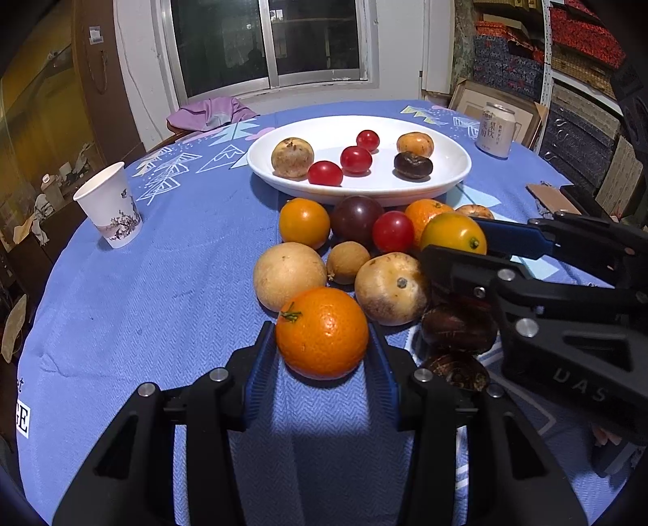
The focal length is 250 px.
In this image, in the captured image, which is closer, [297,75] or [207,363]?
[207,363]

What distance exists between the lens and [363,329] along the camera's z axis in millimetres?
109

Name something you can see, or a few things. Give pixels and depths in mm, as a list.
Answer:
- paper cup (109,204): 188 mm
- purple cloth (211,113): 850 mm
- drink can (496,130): 284 mm
- red tomato (393,232): 144 mm
- orange mandarin (322,334): 101 mm
- white oval plate (454,178): 183 mm

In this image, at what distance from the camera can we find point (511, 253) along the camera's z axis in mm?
110

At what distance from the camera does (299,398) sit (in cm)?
11.7

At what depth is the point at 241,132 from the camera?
429 mm

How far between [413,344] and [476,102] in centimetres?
154.8

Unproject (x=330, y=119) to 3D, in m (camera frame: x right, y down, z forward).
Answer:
(0.016, -0.233, 0.343)

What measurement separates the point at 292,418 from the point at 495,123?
1.514 ft

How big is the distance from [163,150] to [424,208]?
57.5 centimetres

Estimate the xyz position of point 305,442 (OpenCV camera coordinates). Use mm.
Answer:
(-7, 86, 100)

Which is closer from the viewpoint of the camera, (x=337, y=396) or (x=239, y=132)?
(x=337, y=396)

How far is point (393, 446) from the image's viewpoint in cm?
9.5

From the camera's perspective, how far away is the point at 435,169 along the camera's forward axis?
0.258 meters

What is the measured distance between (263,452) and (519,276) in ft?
0.445

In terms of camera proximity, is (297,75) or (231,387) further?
(297,75)

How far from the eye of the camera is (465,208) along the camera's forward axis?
172mm

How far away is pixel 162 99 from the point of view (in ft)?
2.959
